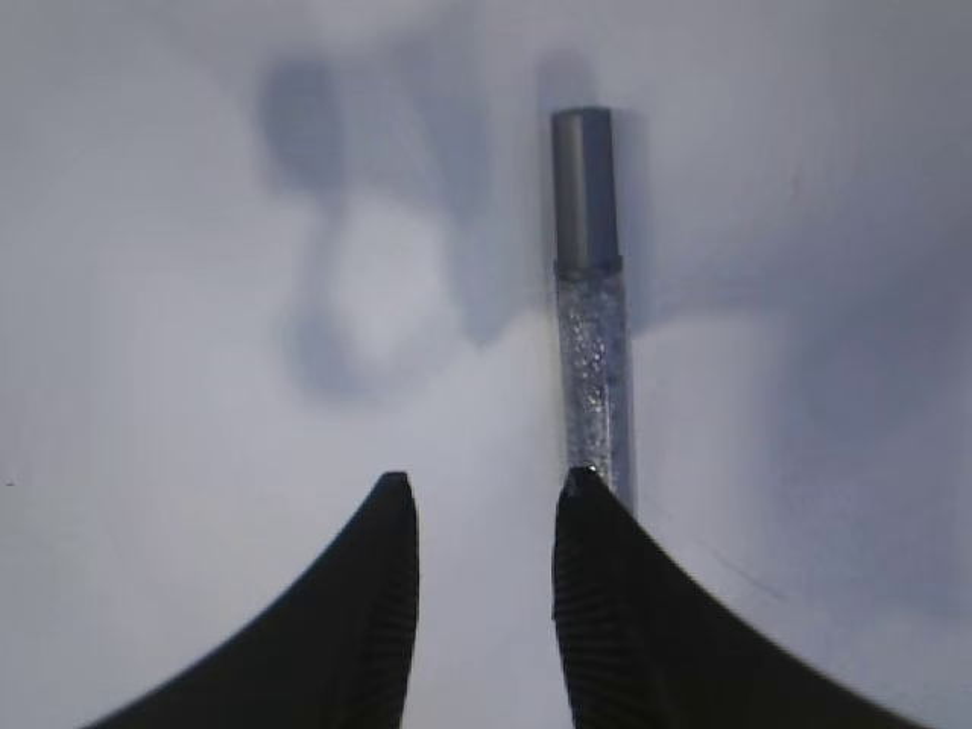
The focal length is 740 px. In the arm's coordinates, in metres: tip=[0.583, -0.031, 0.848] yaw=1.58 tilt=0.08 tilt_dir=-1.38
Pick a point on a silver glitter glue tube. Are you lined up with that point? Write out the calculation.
Silver glitter glue tube: pixel (593, 322)
Where the gripper would land: (496, 348)
Gap right in the image: about 0.021 m
Gap up in the image: about 0.011 m
Image right, in the arm's axes = (cos(yaw), sin(yaw)) = (cos(1.58), sin(1.58)) = (-0.009, 1.000)
Image up, in the arm's axes = (-sin(yaw), cos(yaw)) = (-1.000, -0.009)
Move = gap right * image right + gap up * image up = 0.021 * (-0.009, 1.000) + 0.011 * (-1.000, -0.009) = (-0.011, 0.021) m
Target = tip + move = (0.583, -0.031) + (-0.011, 0.021) = (0.572, -0.010) m
Length of the move = sqrt((-0.011)^2 + 0.021^2) = 0.024 m
Lined up (within 0.02 m)? 0.024 >= 0.02, so no
